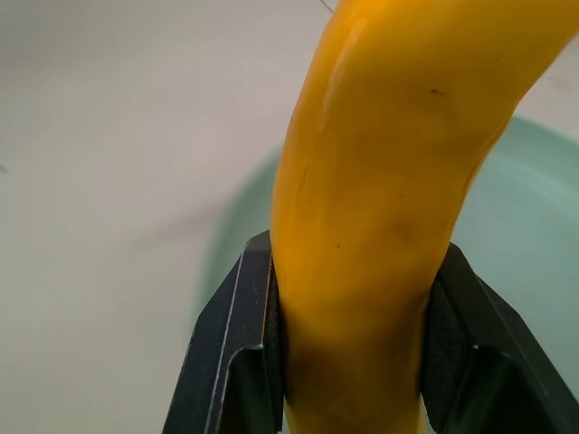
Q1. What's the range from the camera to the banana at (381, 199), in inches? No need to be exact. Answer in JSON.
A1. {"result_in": 2}

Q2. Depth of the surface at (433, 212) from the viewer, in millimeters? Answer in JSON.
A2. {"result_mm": 60}

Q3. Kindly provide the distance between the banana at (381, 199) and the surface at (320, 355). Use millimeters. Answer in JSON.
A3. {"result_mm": 31}

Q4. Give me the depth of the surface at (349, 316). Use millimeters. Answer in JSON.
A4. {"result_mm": 62}

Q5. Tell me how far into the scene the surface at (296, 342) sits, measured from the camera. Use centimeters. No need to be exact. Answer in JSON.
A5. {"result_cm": 7}

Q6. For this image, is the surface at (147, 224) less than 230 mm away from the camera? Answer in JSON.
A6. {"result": true}

